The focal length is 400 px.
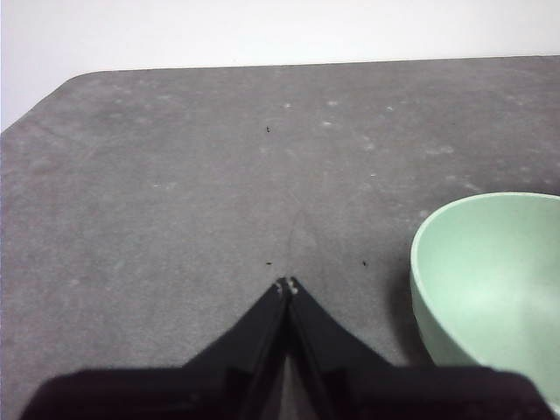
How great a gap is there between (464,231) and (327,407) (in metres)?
0.20

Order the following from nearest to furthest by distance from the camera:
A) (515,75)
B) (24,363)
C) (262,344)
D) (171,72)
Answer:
(262,344)
(24,363)
(515,75)
(171,72)

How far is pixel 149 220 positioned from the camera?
1.179 feet

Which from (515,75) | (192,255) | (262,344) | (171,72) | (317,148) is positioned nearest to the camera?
(262,344)

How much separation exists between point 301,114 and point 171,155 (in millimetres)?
191

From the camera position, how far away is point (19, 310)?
27.9 cm

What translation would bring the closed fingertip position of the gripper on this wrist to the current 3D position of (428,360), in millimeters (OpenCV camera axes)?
(84, 62, 105)

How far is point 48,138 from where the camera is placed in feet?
1.66

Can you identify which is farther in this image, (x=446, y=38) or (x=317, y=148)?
(x=446, y=38)

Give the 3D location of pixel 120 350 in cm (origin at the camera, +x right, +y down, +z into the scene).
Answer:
(-10.4, 8.8, 25.1)

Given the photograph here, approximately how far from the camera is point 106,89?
657 mm

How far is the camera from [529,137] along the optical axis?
469 mm

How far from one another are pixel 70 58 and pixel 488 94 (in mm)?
709

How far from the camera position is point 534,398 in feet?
0.17

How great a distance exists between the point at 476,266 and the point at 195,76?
596 millimetres

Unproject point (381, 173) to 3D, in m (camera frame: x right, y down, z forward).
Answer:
(0.099, -0.038, 0.415)

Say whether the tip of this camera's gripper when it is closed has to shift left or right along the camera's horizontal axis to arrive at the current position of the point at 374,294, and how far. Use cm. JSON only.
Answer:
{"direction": "right", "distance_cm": 6.2}

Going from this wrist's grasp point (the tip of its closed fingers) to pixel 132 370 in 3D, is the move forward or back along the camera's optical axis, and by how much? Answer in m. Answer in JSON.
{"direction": "back", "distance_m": 0.075}

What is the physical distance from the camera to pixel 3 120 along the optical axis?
0.73 metres

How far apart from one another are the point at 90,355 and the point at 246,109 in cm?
40.1

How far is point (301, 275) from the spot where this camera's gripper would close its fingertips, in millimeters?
168

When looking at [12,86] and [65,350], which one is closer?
[65,350]

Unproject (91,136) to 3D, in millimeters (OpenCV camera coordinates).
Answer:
(-247, -93, 505)

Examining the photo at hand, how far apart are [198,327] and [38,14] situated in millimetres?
691

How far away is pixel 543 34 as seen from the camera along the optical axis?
0.73 metres

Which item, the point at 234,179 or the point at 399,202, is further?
the point at 234,179

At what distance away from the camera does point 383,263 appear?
0.31m
